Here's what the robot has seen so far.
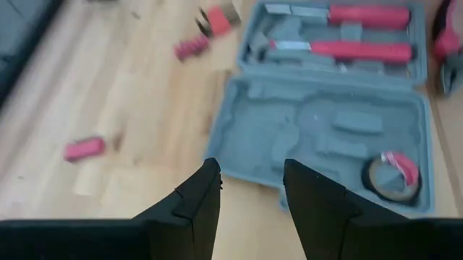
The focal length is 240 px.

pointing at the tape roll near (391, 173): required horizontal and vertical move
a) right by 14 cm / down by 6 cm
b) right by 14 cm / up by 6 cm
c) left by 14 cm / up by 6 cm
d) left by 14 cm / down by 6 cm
a

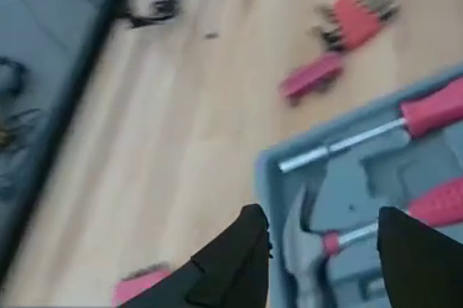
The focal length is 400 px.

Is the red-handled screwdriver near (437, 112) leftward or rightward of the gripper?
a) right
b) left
a

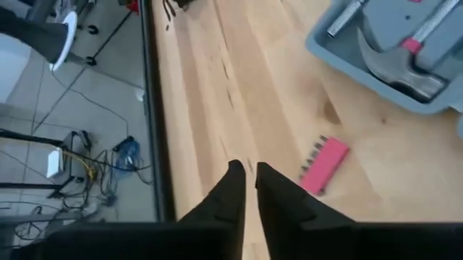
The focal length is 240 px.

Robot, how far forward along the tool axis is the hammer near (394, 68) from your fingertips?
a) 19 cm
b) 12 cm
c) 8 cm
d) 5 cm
c

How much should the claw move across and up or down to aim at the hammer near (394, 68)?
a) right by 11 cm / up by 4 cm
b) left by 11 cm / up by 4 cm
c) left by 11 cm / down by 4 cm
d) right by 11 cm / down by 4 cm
a

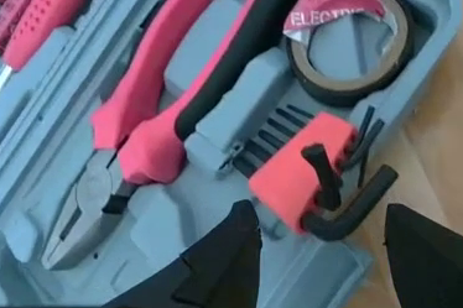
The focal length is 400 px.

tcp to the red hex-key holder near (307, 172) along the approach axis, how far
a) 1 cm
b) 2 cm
b

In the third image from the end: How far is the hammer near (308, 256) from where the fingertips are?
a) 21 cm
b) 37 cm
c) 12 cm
c

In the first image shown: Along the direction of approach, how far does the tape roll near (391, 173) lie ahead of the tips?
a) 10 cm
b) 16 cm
a

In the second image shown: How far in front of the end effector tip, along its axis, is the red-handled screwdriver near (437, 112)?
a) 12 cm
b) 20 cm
a

